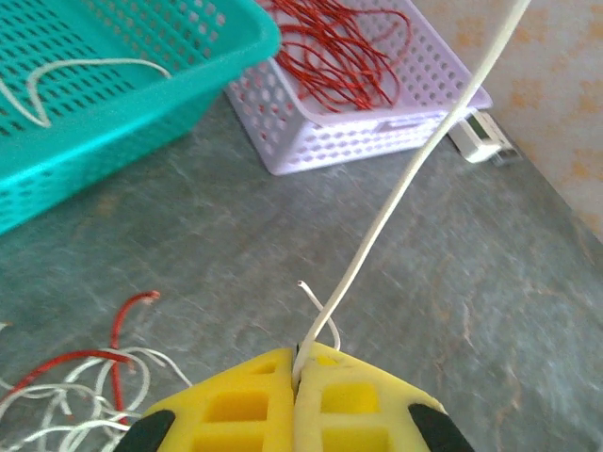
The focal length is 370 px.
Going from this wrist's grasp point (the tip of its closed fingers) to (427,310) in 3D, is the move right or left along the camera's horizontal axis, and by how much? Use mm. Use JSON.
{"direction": "right", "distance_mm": 112}

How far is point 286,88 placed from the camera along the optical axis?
0.258 meters

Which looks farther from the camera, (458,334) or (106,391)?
(458,334)

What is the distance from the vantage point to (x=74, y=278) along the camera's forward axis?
0.221 meters

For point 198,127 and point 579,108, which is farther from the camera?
point 579,108

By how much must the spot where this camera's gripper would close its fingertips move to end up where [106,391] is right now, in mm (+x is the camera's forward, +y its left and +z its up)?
(106, 104, -55)

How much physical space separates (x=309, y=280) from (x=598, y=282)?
404mm

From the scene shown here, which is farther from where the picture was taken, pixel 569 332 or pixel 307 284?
pixel 569 332

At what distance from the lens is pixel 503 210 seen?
1.471 feet

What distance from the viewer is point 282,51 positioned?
0.408 m

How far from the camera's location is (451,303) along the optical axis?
0.337 m

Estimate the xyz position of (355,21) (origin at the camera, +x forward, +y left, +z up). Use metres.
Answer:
(0.493, -0.079, 0.276)

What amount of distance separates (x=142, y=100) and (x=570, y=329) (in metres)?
0.454

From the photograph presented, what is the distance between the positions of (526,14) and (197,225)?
591 mm

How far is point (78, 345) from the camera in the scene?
205 millimetres

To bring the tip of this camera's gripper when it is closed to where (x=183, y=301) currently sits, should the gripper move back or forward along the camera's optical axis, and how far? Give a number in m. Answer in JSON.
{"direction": "forward", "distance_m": 0.146}

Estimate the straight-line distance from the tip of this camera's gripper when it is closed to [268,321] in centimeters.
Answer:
16.8

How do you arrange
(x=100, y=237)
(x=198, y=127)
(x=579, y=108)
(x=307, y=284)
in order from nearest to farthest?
(x=100, y=237), (x=307, y=284), (x=198, y=127), (x=579, y=108)

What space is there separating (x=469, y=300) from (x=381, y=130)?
0.590ft

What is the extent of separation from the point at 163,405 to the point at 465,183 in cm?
44.8

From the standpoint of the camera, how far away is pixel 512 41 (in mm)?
570

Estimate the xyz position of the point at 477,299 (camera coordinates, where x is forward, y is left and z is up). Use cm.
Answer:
(35.2, -17.2, -7.0)

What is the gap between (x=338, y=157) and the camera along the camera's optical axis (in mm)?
344

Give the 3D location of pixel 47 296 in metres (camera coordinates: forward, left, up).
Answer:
(0.210, 0.143, -0.040)

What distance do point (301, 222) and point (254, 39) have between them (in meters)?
0.142

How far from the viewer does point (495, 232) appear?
0.419 meters

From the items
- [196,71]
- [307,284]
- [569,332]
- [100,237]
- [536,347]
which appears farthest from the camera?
[569,332]
